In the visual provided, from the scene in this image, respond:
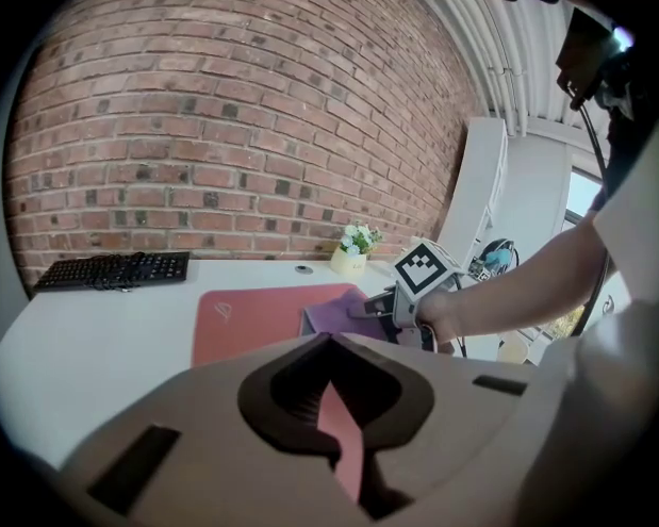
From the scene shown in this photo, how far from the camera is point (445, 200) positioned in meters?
1.023

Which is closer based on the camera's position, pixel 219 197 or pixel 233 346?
pixel 233 346

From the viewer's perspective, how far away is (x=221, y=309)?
0.260 meters

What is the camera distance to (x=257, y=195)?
40.5cm

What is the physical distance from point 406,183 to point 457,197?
0.559m

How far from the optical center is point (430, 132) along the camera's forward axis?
2.065 ft

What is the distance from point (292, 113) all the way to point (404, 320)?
0.548m

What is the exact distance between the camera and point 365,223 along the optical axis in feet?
2.220

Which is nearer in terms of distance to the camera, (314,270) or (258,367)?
(258,367)

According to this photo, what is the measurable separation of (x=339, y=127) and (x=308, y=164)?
16.9 centimetres

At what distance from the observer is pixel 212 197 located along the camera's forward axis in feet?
1.124

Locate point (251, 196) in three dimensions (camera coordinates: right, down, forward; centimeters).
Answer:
(-21.6, -18.5, 39.8)

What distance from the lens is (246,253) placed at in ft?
1.523

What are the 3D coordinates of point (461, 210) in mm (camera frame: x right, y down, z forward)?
(913, -360, 892)

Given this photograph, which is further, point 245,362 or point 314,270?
point 314,270

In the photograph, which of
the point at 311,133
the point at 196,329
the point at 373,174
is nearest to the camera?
the point at 196,329

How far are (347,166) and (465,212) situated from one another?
937 mm

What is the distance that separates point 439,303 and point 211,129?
1.877 feet

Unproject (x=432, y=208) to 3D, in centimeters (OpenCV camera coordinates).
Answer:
(70.9, -37.5, 95.4)

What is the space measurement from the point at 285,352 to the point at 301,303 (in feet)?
0.883

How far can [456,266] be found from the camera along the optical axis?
0.579 feet

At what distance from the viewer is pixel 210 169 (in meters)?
0.308

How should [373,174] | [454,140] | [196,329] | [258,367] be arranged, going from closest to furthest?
1. [258,367]
2. [196,329]
3. [373,174]
4. [454,140]
